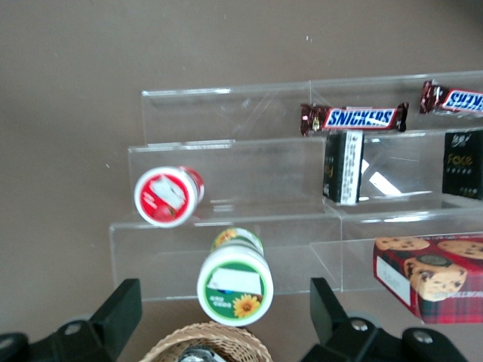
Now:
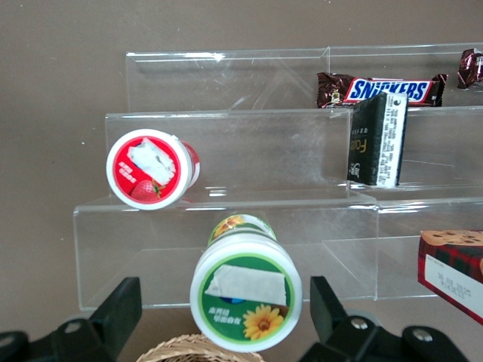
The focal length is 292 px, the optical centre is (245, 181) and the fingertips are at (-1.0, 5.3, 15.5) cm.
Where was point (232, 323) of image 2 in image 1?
[225, 307]
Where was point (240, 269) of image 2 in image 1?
[230, 271]
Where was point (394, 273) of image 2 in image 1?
[356, 270]
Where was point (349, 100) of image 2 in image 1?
[327, 127]
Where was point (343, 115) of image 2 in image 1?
[318, 143]
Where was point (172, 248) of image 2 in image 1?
[184, 254]
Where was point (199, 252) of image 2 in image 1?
[203, 257]
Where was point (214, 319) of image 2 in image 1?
[214, 304]
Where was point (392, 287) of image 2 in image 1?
[355, 281]
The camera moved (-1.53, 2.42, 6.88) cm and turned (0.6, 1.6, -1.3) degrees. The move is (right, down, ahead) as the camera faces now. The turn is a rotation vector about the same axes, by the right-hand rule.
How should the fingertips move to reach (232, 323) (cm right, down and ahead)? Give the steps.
In image 1: (225, 307)
Lens distortion: small
Corrected for the turn = (225, 307) rotated by (-0.6, -1.6, 1.3) degrees = (214, 310)
Parallax in x = 214 - 232 = -18 px
Pixels from centre = 214 - 245 = -31 px
Depth = (focal length * move right - pixels from centre * move ahead) / parallax = (292 * (-1.53) - (-31) * 6.88) / (-18) = (-446.76 - (-213.28)) / (-18) = -233.48 / (-18) = 13.0 cm
Right of the camera = (x - centre x) * depth / focal length = (232 - 245) * 13.0 / 292 = -0.6 cm
Down from the camera = (y - centre y) * depth / focal length = (323 - 181) * 13.0 / 292 = 6.3 cm
Offset = (right, down, depth) - fingertips = (-0.6, 6.3, 13.0) - (-1.0, 5.3, 15.5) = (0.4, 1.0, -2.5) cm
Would closing now pinch that exact spot? maybe
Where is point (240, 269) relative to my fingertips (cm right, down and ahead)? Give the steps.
In image 1: (230, 271)
Lens distortion: small
Corrected for the turn = (230, 271) rotated by (-0.6, -1.6, 1.3) degrees = (220, 274)
Parallax in x = 220 - 240 = -20 px
Pixels from centre = 220 - 245 = -25 px
Depth = (focal length * move right - pixels from centre * move ahead) / parallax = (292 * (-1.53) - (-25) * 6.88) / (-20) = (-446.76 - (-172)) / (-20) = -274.76 / (-20) = 13.7 cm
Right of the camera = (x - centre x) * depth / focal length = (240 - 245) * 13.7 / 292 = -0.2 cm
Down from the camera = (y - centre y) * depth / focal length = (269 - 181) * 13.7 / 292 = 4.1 cm
Offset = (right, down, depth) - fingertips = (-0.2, 4.1, 13.7) - (-1.0, 5.3, 15.5) = (0.8, -1.2, -1.8) cm
Would closing now pinch that exact spot? maybe
